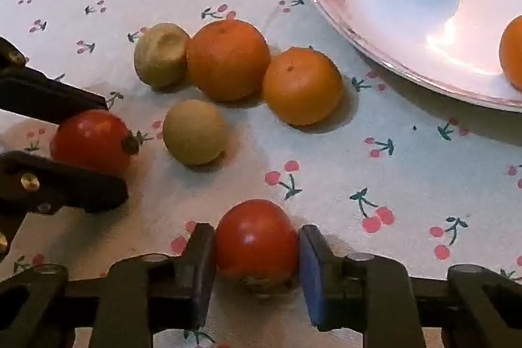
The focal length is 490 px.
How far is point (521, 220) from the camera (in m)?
0.16
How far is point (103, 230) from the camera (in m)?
0.18
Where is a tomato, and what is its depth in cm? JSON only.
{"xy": [92, 140], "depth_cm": 17.6}
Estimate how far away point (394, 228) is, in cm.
16.8
